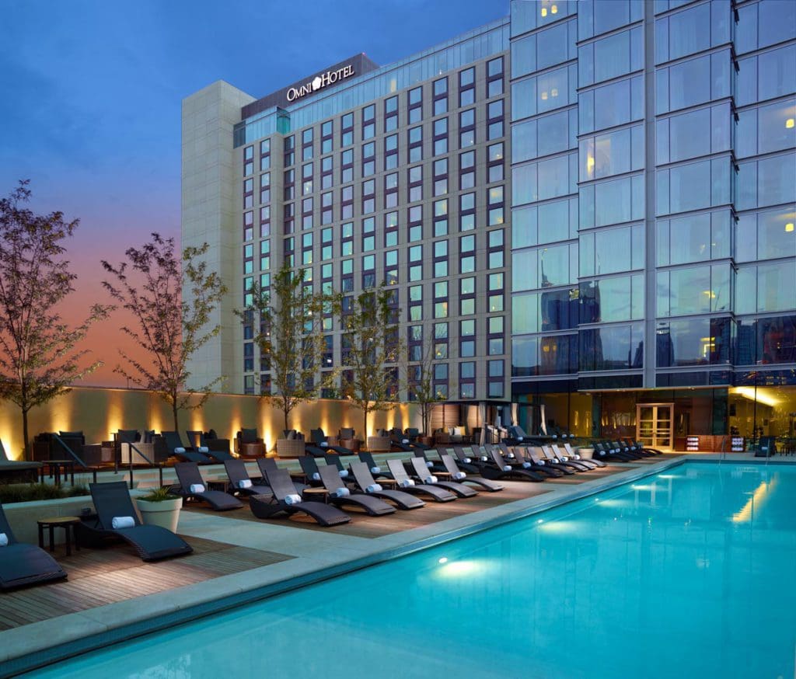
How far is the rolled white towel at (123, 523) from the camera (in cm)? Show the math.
Edges: (111, 524), (135, 520)
Physical size ≈ 30.8 cm
Apparent size = √((135 - 111)² + (524 - 520)²) = 24 px
Focal length ≈ 640 px
Distance = focal length · physical size / apparent size = 640 · 30.8 / 24 = 821.3 cm
